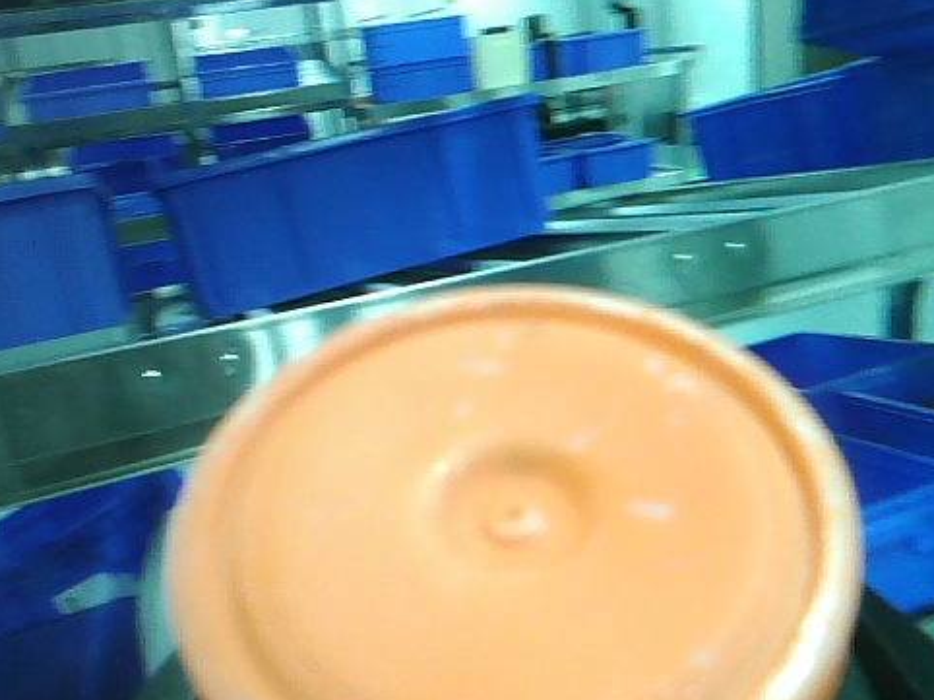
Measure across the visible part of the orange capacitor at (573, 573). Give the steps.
Actual size: about 5.7 cm
Endpoints: (165, 573), (859, 573)
Size in the image = 859 - 165 = 694 px
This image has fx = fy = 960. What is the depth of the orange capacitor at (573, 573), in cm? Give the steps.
Distance = focal length * actual size / size in the image = 960 * 5.7 / 694 = 7.9 cm
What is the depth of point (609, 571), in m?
0.077
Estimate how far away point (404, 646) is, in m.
0.073
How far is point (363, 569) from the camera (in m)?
0.077
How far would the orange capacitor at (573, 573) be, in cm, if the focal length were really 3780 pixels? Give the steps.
Distance = focal length * actual size / size in the image = 3780 * 5.7 / 694 = 31.0 cm
